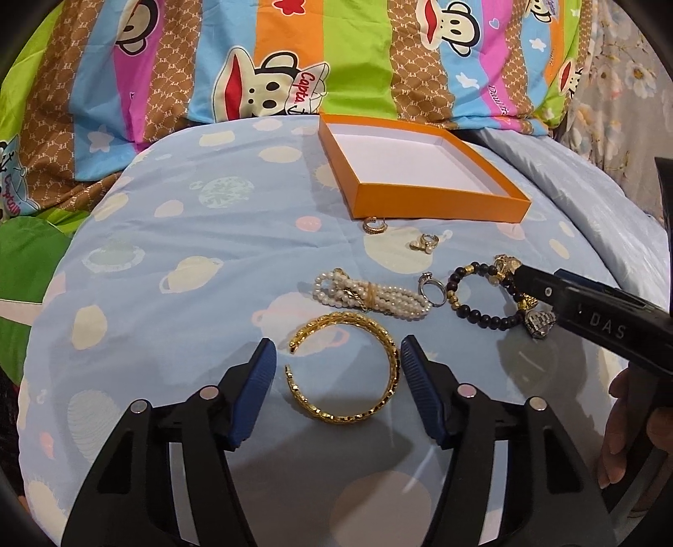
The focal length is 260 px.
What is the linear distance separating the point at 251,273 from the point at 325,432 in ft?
0.336

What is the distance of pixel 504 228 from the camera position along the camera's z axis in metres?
0.226

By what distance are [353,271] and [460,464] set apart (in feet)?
0.433

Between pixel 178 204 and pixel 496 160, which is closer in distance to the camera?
pixel 178 204

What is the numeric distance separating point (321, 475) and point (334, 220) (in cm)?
17.0

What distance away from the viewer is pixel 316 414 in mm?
105

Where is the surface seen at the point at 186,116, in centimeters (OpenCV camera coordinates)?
(-26.4, -27.6, 33.9)

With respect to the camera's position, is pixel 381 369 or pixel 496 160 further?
pixel 496 160

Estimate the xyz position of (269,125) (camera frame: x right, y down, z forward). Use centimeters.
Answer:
(-10.0, -22.0, 33.2)

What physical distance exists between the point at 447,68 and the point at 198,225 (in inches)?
24.62

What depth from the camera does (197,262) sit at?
0.156m

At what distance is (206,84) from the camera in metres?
0.329

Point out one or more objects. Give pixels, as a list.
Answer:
- gold bangle (343, 370)

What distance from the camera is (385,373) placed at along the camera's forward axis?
123 millimetres

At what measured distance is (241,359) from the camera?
0.120 m

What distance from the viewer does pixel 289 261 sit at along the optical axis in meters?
0.165

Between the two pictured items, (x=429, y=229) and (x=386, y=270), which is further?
(x=429, y=229)

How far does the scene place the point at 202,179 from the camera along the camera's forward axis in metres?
0.221
